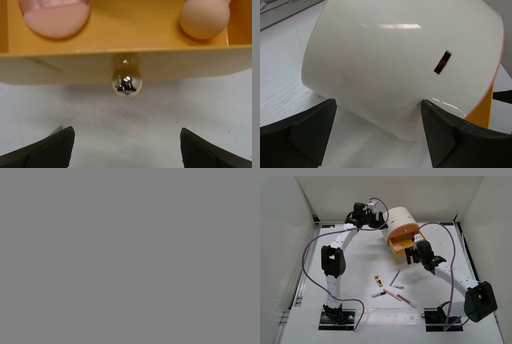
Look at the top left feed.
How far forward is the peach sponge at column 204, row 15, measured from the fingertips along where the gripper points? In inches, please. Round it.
Approximately 3in
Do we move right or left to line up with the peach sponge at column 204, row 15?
Right
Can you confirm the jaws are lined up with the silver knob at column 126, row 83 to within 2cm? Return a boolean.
False
